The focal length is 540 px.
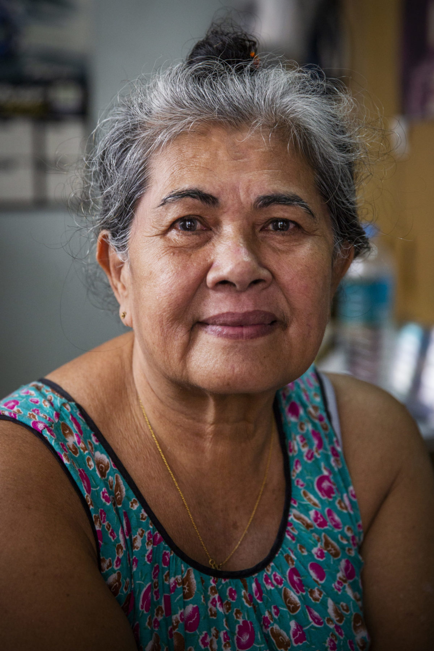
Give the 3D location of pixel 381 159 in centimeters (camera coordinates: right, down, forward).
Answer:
(36, -36, 119)

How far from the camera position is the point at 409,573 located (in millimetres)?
1128

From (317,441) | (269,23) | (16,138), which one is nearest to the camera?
(317,441)

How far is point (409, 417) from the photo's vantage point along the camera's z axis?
1321 millimetres

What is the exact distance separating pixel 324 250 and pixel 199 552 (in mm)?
622

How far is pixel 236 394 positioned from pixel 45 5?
3.01 metres

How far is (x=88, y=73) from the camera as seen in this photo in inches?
125

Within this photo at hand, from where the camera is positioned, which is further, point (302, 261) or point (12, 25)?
point (12, 25)

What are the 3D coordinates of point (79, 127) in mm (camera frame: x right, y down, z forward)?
(-816, -1174, 3219)

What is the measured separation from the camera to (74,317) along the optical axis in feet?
11.0

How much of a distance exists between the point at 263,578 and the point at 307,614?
11 centimetres

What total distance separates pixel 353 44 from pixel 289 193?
299 cm

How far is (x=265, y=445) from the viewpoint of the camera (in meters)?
1.20

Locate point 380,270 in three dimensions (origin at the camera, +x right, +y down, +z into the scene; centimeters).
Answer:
(85, -29, 283)

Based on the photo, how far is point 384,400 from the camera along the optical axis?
1.31 meters

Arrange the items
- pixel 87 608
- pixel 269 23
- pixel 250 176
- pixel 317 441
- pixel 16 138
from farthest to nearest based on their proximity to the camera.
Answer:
pixel 16 138 → pixel 269 23 → pixel 317 441 → pixel 250 176 → pixel 87 608

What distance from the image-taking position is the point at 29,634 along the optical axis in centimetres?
72

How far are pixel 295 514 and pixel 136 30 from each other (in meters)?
3.06

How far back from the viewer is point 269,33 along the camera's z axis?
2697 millimetres

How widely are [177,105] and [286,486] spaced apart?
2.63ft

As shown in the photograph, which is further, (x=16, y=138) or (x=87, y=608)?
(x=16, y=138)

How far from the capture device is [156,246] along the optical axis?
0.99 meters

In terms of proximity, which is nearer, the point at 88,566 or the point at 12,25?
the point at 88,566
